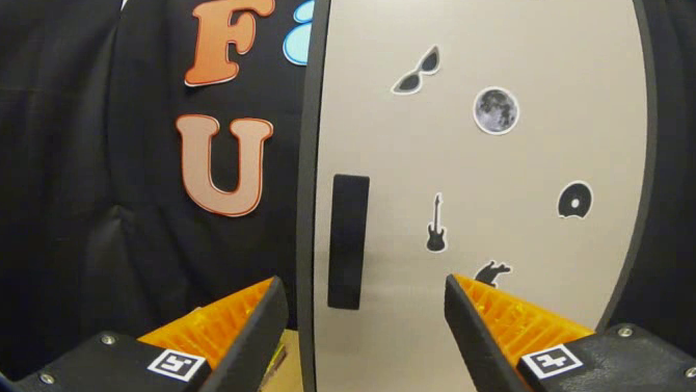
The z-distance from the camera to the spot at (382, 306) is 0.33 m.
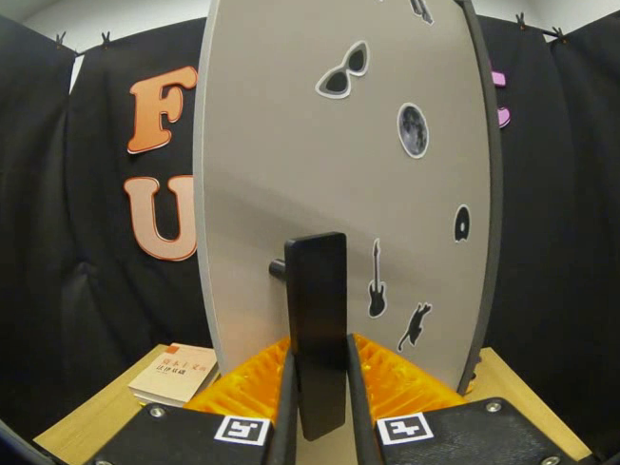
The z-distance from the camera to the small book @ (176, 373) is 0.59 m.
